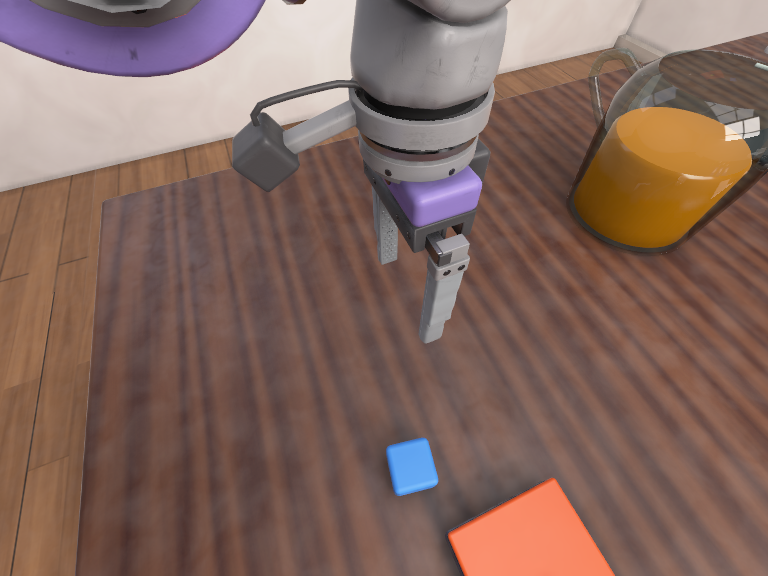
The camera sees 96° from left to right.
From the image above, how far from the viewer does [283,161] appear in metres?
0.161

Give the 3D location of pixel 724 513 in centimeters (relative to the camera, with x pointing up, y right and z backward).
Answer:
(-24.8, 37.4, -37.9)

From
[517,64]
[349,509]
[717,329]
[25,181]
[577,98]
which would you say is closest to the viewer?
[349,509]

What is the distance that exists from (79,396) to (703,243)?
5.927ft

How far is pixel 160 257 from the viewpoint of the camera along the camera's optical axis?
1.976 ft

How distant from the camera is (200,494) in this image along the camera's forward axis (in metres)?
0.398

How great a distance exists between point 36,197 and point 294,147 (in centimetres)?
248.9

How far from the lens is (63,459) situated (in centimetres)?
110.7

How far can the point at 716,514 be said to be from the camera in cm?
37.9

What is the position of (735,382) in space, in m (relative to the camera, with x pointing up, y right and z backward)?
(-0.126, 0.469, -0.460)

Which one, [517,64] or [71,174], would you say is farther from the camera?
[517,64]

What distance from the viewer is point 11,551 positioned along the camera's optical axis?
97.4 centimetres

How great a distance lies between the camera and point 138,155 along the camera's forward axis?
1.987 m

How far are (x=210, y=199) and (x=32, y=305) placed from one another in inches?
54.32

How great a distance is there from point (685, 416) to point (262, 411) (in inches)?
21.28

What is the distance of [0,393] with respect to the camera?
48.54 inches

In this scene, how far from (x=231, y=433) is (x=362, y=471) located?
173mm

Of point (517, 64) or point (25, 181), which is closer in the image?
point (25, 181)

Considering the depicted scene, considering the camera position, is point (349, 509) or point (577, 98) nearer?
point (349, 509)

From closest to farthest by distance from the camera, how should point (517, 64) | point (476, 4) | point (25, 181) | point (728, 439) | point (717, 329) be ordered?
point (476, 4), point (728, 439), point (717, 329), point (25, 181), point (517, 64)

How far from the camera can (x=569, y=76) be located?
2.468m

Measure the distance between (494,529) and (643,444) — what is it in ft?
0.739

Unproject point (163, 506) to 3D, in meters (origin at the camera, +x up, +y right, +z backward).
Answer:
(-0.249, -0.251, -0.392)
